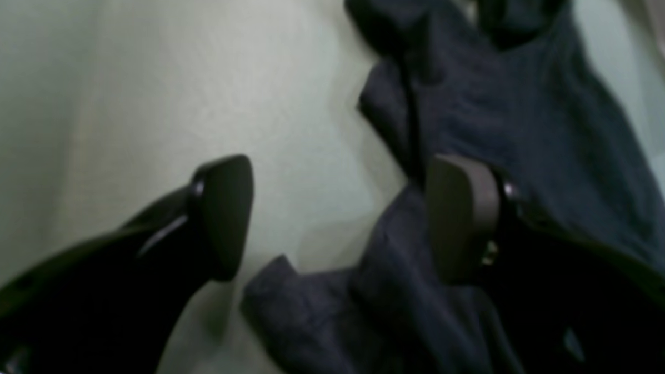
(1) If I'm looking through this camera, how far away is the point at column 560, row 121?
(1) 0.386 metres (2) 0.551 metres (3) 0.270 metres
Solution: 3
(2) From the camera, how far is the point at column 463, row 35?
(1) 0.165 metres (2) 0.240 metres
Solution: 2
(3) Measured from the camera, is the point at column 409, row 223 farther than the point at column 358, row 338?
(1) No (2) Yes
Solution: 2
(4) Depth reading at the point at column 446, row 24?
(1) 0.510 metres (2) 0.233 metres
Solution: 2
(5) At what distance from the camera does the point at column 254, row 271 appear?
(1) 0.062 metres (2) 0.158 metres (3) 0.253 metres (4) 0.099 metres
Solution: 2
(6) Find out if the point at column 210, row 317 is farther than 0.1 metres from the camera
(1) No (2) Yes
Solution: 2
